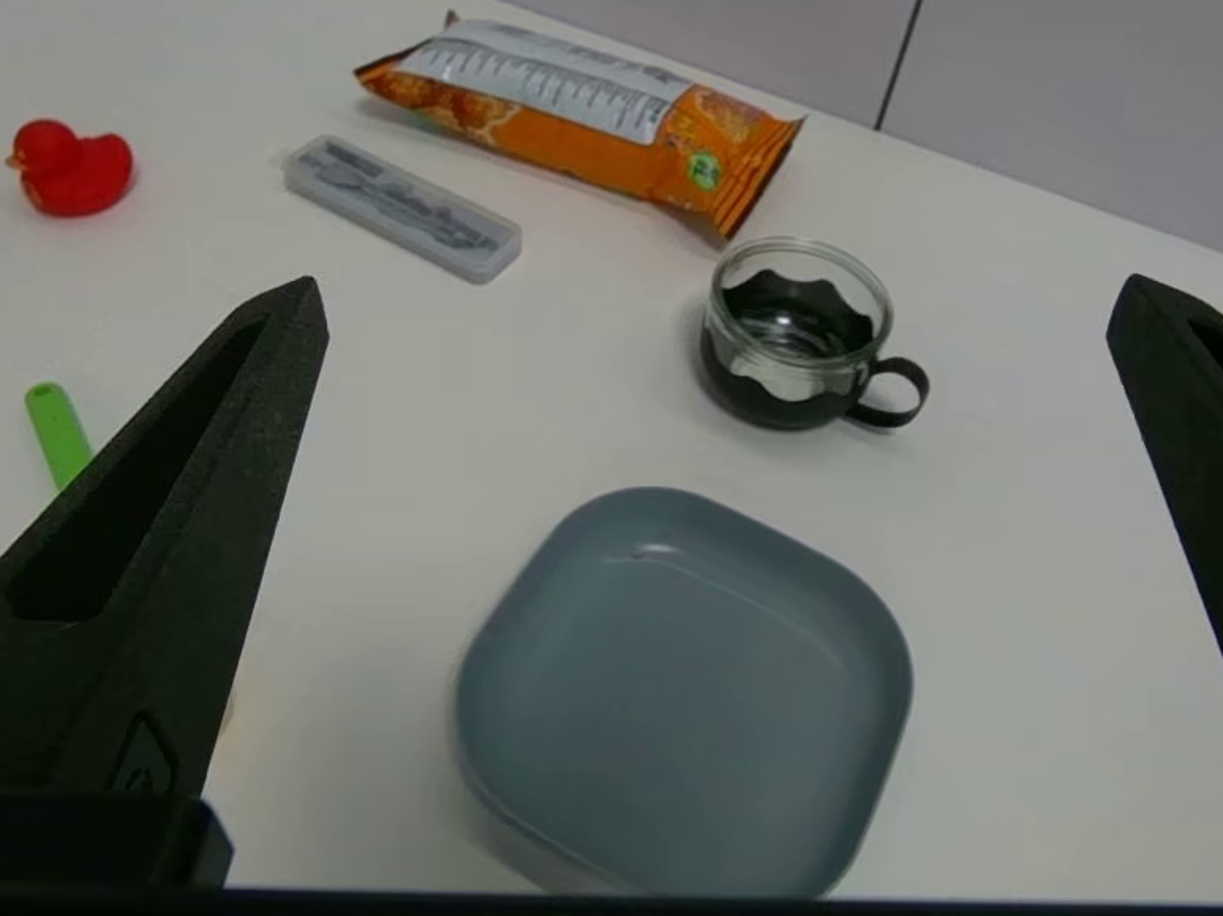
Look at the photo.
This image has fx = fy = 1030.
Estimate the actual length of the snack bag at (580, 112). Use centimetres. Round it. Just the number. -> 20
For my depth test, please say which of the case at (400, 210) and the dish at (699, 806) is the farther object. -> case
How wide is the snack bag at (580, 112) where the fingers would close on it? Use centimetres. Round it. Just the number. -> 7
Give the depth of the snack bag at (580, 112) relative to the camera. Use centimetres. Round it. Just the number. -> 51
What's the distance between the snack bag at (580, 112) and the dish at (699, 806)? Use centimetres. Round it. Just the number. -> 33
